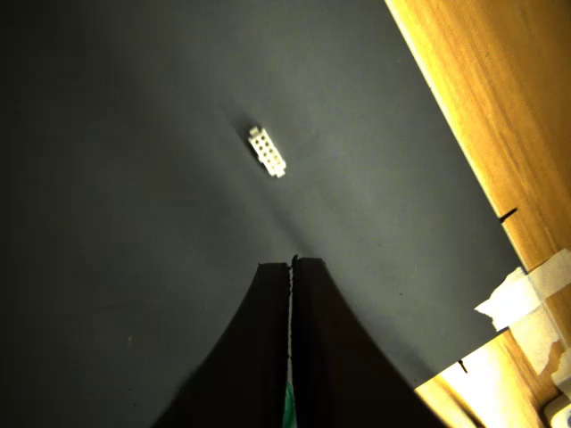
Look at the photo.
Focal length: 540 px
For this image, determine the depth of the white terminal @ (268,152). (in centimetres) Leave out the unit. 30.2
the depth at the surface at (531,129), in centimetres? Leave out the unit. 33.0
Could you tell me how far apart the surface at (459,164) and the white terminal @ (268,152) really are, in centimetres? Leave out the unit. 11.6
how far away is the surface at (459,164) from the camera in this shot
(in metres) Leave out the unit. 0.326
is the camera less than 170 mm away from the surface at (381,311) no
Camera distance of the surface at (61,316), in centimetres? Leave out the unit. 31.0
